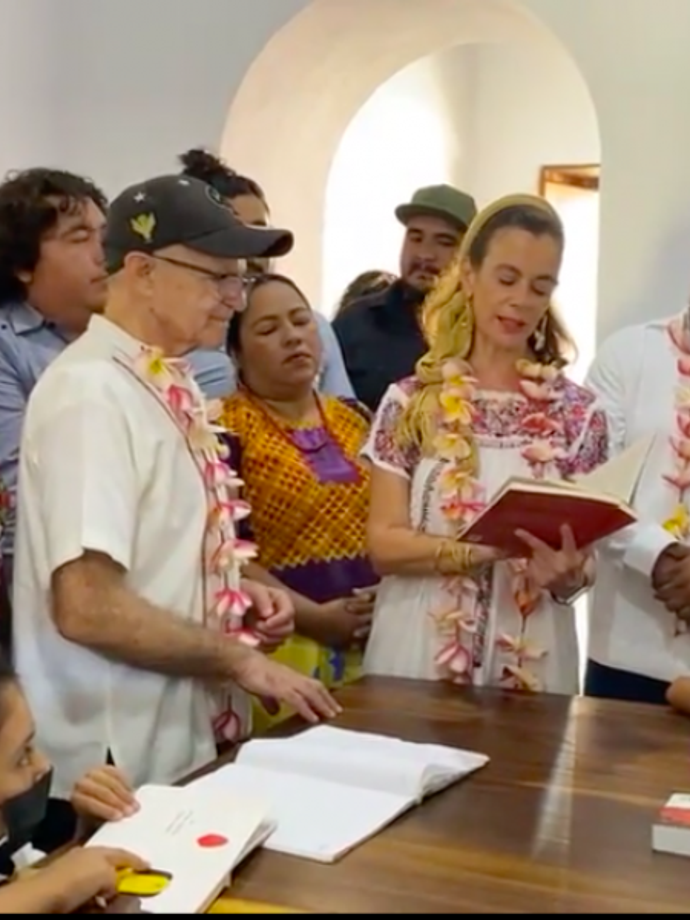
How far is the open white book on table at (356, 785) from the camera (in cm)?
160.0
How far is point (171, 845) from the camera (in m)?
1.40
